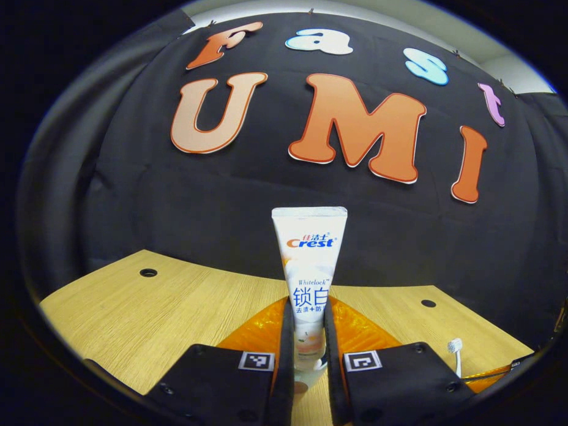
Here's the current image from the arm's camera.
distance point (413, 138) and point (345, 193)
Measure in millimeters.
293 mm
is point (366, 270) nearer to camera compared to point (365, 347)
No.
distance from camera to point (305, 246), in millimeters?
Point (305, 246) sits about 95 mm away.
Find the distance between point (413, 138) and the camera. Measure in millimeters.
Maybe 444 mm.
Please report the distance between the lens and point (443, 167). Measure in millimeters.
457 mm or so.
